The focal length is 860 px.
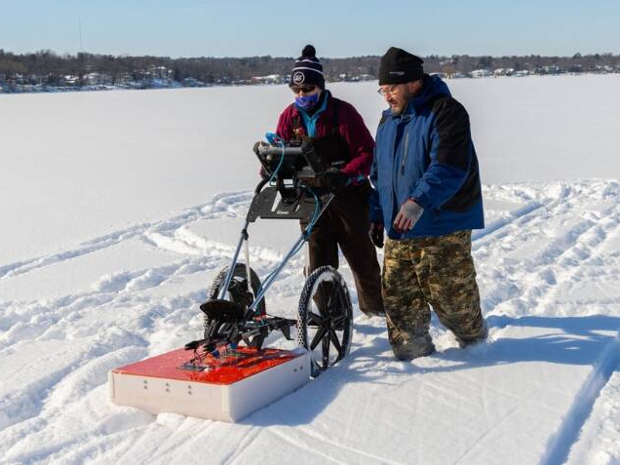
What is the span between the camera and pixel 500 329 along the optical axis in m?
5.22

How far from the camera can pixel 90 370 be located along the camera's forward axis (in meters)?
4.42

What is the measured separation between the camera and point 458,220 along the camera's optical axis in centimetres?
436

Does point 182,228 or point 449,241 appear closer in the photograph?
point 449,241

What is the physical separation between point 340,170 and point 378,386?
4.20 ft

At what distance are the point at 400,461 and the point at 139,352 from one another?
194cm

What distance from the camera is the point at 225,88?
7906 cm

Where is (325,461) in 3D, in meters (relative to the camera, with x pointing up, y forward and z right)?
(-0.90, 3.37, 0.06)

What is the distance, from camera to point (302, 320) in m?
4.24

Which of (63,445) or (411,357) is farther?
(411,357)

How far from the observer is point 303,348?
164 inches

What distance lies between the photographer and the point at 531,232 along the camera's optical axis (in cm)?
831

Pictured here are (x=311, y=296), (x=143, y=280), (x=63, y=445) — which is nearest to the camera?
(x=63, y=445)

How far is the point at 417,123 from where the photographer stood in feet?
14.0

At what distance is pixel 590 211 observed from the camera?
31.1 ft

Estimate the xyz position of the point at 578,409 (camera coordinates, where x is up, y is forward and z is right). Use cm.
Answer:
(-80, 391, 121)

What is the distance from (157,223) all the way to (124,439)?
564cm

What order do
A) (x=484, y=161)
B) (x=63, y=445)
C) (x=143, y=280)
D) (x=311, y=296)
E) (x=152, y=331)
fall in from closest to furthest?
(x=63, y=445) < (x=311, y=296) < (x=152, y=331) < (x=143, y=280) < (x=484, y=161)

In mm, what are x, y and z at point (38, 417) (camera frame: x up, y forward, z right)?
(-833, 3830, -1220)

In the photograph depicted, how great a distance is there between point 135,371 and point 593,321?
293 centimetres

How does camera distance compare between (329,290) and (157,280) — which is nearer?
(329,290)

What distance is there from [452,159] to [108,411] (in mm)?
1983

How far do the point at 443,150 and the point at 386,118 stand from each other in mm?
480
